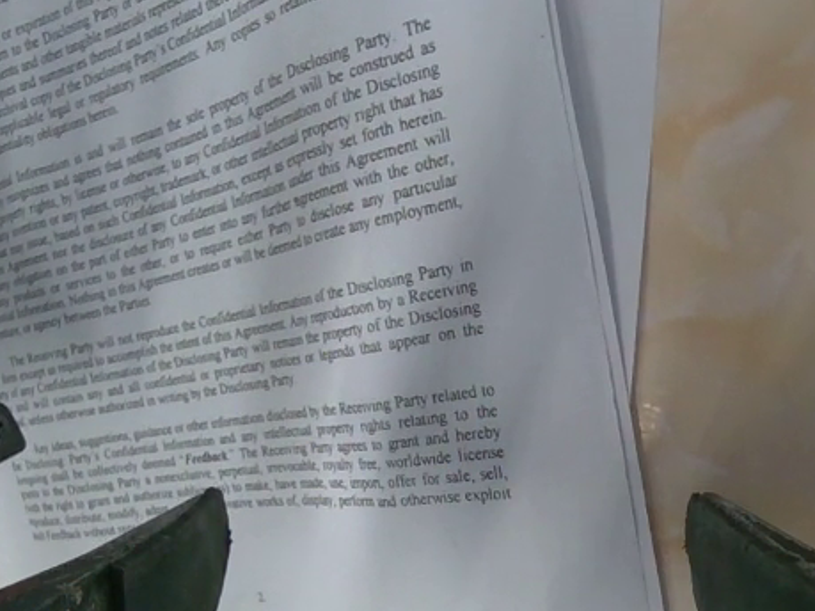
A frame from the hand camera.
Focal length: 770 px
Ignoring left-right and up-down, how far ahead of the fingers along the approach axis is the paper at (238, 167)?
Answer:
~0.074m
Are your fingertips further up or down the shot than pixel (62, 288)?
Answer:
down
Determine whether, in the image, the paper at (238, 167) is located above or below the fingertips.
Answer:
above
